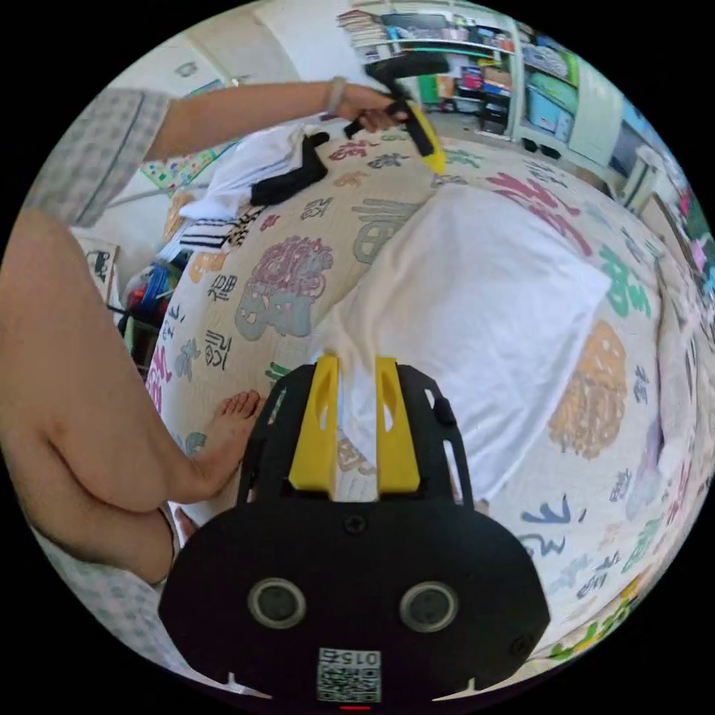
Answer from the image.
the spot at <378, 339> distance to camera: 9 inches
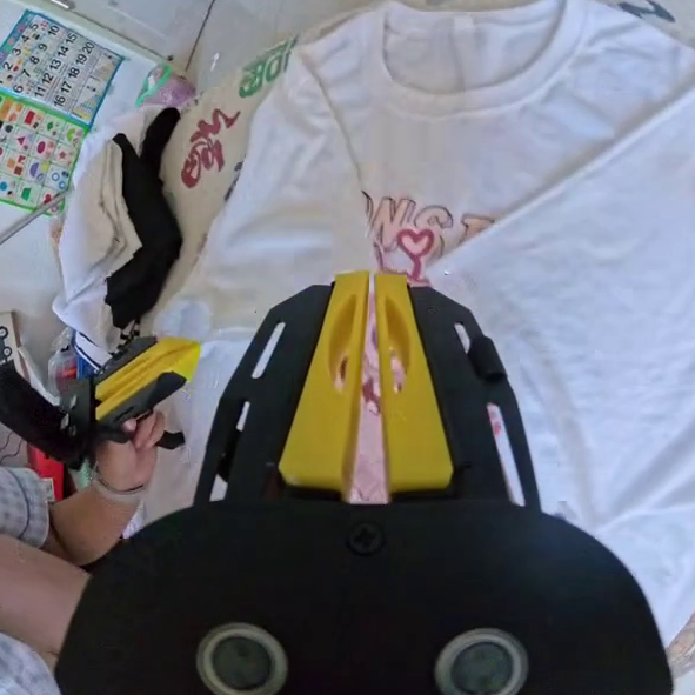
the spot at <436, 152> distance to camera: 8 inches
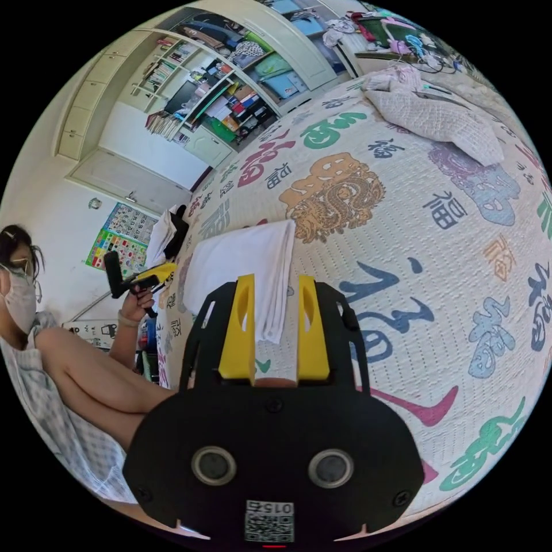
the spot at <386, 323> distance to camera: 6 inches
